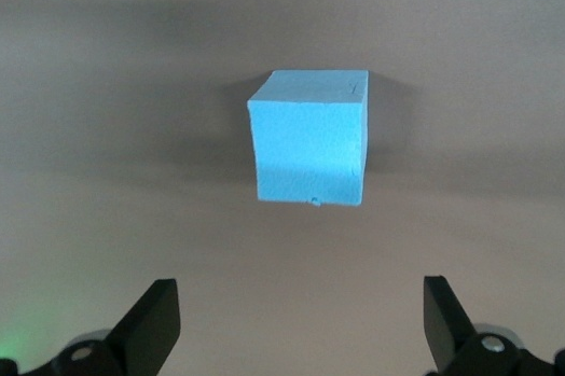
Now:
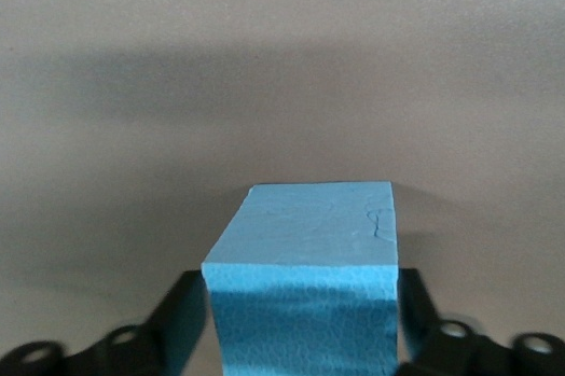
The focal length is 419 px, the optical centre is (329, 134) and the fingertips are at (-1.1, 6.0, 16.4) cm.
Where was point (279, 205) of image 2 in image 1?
[293, 79]
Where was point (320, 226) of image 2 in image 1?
[319, 88]
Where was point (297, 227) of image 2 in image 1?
[304, 88]
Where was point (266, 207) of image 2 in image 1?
[285, 80]
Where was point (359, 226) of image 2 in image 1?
[343, 89]
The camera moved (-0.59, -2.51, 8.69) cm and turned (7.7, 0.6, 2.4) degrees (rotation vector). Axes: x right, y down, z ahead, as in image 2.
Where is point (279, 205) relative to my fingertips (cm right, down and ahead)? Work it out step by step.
In image 1: (293, 79)
Lens distortion: small
Corrected for the turn = (293, 79) rotated by (-7.7, -0.6, -2.4) degrees = (288, 137)
Disparity in y = 137 - 205 = -68 px
Pixels from centre = 137 - 134 = 3 px
Depth = (focal length * move down - pixels from centre * move ahead) / disparity = (419 * (-2.51) - 3 * 8.69) / (-68) = (-1051.69 - 26.07) / (-68) = -1077.76 / (-68) = 15.8 cm
Right of the camera = (x - centre x) * depth / focal length = (279 - 329) * 15.8 / 419 = -1.9 cm
Down from the camera = (y - centre y) * depth / focal length = (205 - 134) * 15.8 / 419 = 2.7 cm
Offset = (right, down, depth) - fingertips = (-1.9, 2.7, 15.8) - (-1.1, 6.0, 16.4) = (-0.8, -3.3, -0.6) cm
Between the fingers? no
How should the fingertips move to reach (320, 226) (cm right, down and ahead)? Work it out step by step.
In image 1: (319, 88)
Lens distortion: small
Corrected for the turn = (319, 88) rotated by (-7.7, -0.6, -2.4) degrees = (314, 145)
Disparity in y = 145 - 226 = -81 px
Pixels from centre = 145 - 134 = 11 px
Depth = (focal length * move down - pixels from centre * move ahead) / disparity = (419 * (-2.51) - 11 * 8.69) / (-81) = (-1051.69 - 95.59) / (-81) = -1147.28 / (-81) = 14.2 cm
Right of the camera = (x - centre x) * depth / focal length = (320 - 329) * 14.2 / 419 = -0.3 cm
Down from the camera = (y - centre y) * depth / focal length = (226 - 134) * 14.2 / 419 = 3.1 cm
Offset = (right, down, depth) - fingertips = (-0.3, 3.1, 14.2) - (-1.1, 6.0, 16.4) = (0.8, -2.9, -2.2) cm
Between the fingers? no
